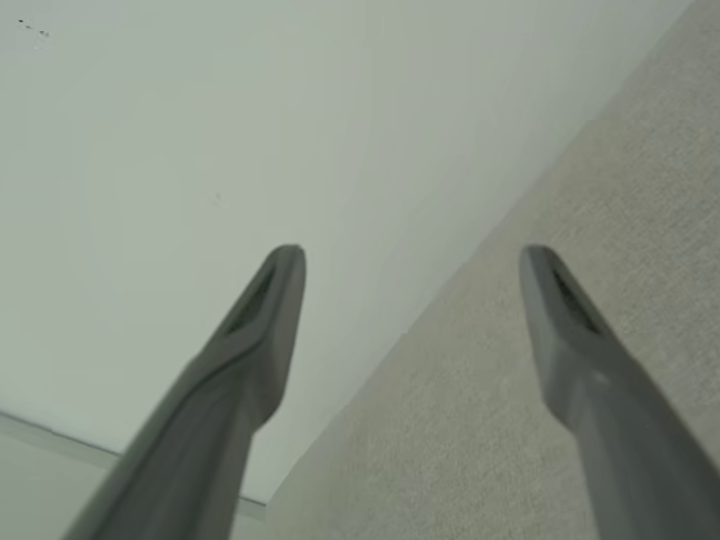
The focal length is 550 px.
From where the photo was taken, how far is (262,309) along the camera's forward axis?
3.67 inches

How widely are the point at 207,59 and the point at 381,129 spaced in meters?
0.21

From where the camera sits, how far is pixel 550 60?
0.56 metres

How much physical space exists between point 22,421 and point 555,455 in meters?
1.09

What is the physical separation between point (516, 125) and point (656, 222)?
37.6cm

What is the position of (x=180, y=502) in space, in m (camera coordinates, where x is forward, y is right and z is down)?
(0.067, -0.021, 0.027)

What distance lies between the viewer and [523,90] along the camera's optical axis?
0.58 m

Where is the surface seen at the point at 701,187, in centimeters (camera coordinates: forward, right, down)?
(24.7, 16.5, -4.0)

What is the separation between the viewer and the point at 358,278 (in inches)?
30.67

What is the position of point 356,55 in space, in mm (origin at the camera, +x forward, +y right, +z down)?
(588, -5, -240)

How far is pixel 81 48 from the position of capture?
24.73 inches

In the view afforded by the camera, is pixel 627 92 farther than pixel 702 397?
Yes

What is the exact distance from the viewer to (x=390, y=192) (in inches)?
27.07

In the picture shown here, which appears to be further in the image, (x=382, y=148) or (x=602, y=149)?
(x=382, y=148)

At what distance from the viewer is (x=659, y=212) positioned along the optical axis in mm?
267

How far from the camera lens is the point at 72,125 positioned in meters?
0.69

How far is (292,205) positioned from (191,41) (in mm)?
227

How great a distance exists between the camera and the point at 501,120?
2.002 feet

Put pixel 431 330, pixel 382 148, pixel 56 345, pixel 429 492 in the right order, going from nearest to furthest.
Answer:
1. pixel 429 492
2. pixel 431 330
3. pixel 382 148
4. pixel 56 345

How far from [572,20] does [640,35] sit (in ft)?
0.24

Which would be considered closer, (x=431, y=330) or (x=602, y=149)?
(x=602, y=149)

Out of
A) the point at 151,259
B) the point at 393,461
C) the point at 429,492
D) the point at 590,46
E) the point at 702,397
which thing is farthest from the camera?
the point at 151,259

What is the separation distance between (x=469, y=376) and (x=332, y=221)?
0.40 meters
